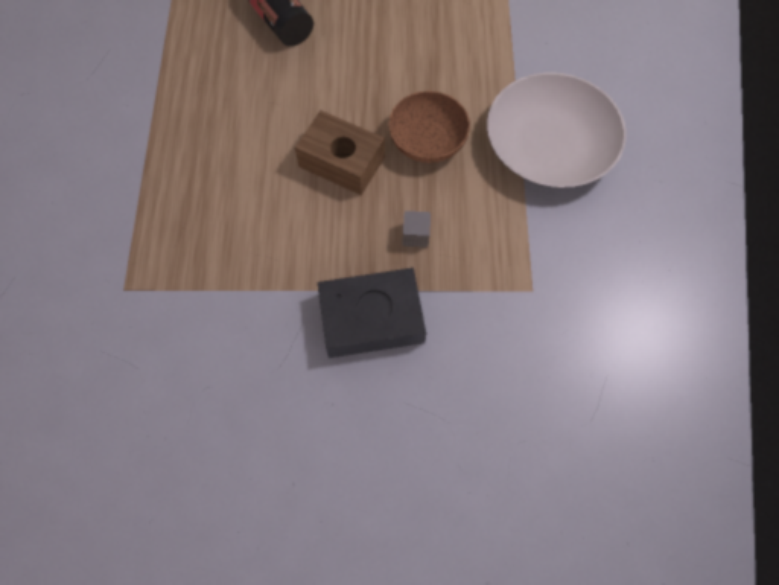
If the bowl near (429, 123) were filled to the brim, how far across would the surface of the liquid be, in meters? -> around 0.089 m
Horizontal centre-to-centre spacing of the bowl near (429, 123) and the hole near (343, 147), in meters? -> around 0.104 m
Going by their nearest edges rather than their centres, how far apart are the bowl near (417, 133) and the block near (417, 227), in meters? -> around 0.068 m
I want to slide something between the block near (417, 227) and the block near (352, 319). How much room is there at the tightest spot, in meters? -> around 0.039 m
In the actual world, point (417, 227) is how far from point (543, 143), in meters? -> around 0.197 m
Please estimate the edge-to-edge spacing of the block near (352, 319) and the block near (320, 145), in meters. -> around 0.112 m
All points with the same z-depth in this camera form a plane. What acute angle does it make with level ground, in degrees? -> around 23 degrees
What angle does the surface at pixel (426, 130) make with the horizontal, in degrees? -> around 0 degrees
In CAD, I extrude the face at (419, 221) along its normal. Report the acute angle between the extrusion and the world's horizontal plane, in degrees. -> around 90 degrees
